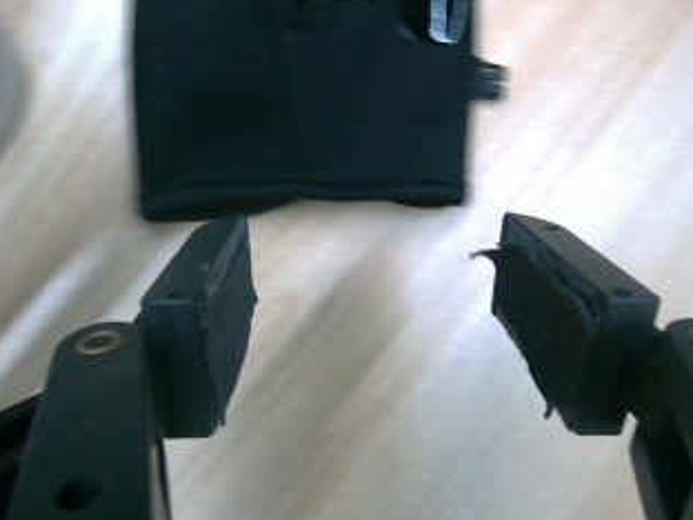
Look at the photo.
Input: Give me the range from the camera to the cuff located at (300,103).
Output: 5.5 in
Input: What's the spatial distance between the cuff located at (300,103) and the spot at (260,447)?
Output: 3.9 in
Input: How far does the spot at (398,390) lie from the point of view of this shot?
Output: 5.4 in
